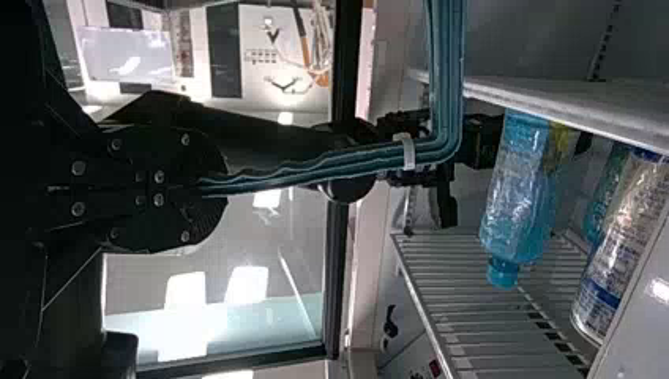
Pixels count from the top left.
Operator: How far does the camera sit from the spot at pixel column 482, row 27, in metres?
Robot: 0.514m
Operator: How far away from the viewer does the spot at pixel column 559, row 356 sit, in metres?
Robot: 0.407m
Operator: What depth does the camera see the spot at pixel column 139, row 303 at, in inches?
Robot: 26.0in
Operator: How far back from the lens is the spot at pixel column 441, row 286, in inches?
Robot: 21.0in
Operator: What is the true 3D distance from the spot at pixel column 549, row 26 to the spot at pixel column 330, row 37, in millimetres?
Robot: 338mm
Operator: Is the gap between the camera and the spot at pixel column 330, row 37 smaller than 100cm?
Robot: yes
